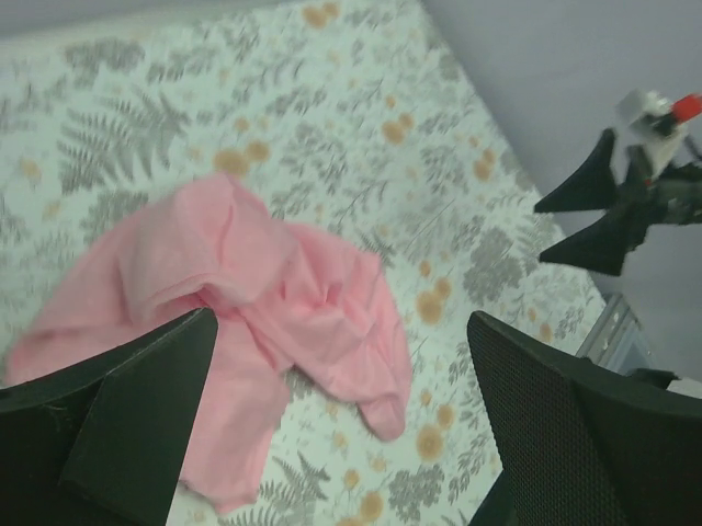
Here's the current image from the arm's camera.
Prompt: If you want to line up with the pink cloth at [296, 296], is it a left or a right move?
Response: Left for the pink cloth at [296, 296].

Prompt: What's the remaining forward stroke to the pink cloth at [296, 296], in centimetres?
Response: About 18.4 centimetres, forward only.

